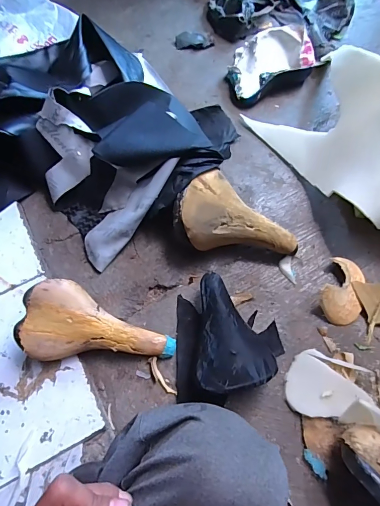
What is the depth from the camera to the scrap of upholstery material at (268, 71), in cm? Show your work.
Opposite edges: (226, 81), (312, 43)
Physical size parallel to the image plane ≈ 22.4 cm
Apparent size = sqrt((312 - 226)^2 + (81 - 43)^2) = 94 px
Focal length ≈ 360 px
Depth = focal length * physical size / apparent size = 360 * 22.4 / 94 = 85.8 cm
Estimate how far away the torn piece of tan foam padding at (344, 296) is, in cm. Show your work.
Opposite edges: (346, 258), (337, 325)
Physical size parallel to the image plane ≈ 12.0 cm
Apparent size = sqrt((346 - 337)^2 + (325 - 258)^2) = 68 px
Depth = focal length * physical size / apparent size = 360 * 12.0 / 68 = 63.5 cm
